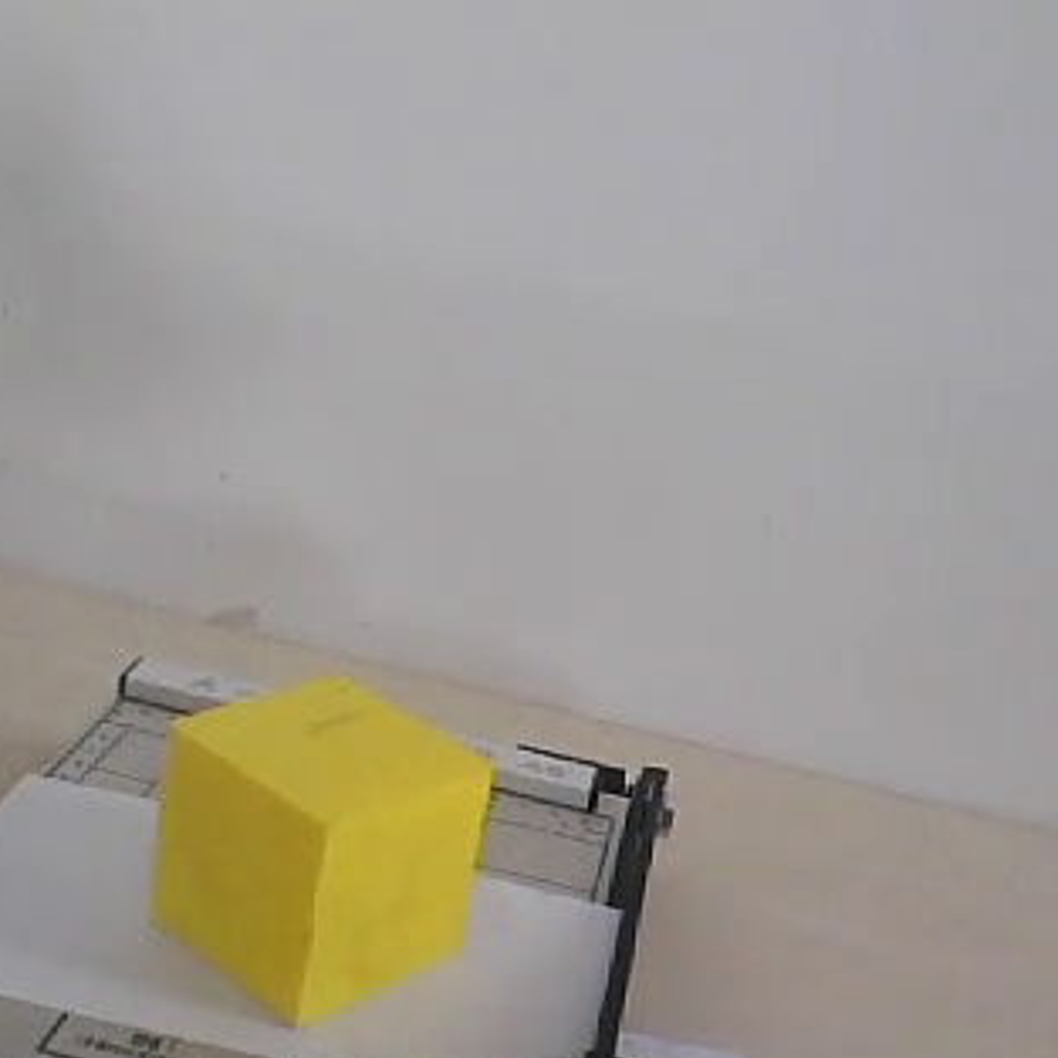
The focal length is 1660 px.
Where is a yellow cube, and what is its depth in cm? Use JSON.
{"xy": [322, 839], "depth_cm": 39.4}
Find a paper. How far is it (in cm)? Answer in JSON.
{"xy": [11, 897], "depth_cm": 45.0}
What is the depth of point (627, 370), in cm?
63.5
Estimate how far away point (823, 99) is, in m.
0.580
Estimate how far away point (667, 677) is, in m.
0.684
